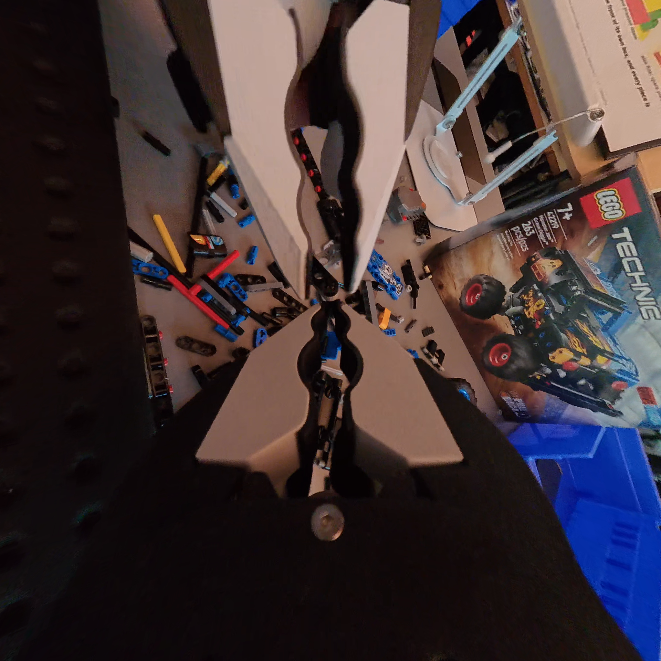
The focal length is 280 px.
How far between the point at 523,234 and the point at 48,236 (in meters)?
0.357

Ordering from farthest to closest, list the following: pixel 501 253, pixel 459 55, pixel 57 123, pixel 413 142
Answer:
pixel 459 55, pixel 413 142, pixel 501 253, pixel 57 123

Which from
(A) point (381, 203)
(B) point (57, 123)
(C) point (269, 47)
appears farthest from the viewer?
(B) point (57, 123)

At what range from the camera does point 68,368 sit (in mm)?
123

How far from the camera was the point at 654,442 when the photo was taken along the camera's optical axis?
3.577 meters

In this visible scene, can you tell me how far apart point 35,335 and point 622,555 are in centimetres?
66.5

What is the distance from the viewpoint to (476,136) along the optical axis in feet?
1.927

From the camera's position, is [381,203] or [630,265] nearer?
[381,203]

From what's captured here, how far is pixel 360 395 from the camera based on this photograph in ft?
0.263

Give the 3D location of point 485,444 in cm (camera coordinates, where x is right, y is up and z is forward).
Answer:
(3.8, -2.8, 6.7)

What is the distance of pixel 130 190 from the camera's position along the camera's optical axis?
17.3 centimetres

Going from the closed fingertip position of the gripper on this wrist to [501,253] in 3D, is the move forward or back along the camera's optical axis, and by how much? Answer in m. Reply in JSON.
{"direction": "forward", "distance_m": 0.142}

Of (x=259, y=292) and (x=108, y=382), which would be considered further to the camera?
(x=259, y=292)

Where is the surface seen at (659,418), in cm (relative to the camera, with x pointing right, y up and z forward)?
(33.3, -8.9, 28.1)

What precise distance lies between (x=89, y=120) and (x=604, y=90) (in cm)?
43.3

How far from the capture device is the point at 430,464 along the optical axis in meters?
0.063

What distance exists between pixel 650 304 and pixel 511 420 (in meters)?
0.216

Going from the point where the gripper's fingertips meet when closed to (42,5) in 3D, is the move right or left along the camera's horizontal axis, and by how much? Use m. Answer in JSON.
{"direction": "left", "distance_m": 0.152}

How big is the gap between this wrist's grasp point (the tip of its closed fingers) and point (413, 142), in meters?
0.385

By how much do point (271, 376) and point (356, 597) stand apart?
0.056 metres

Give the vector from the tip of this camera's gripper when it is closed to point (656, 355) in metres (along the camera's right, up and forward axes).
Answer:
(0.301, -0.038, 0.104)

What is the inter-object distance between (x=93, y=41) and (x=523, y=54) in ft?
7.102

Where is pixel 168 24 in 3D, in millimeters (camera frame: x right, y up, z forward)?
(-48, 90, 82)

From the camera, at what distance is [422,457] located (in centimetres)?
6.4

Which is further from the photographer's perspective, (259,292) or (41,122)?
(259,292)

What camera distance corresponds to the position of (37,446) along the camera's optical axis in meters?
0.113

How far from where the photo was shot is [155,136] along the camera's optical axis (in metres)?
0.189
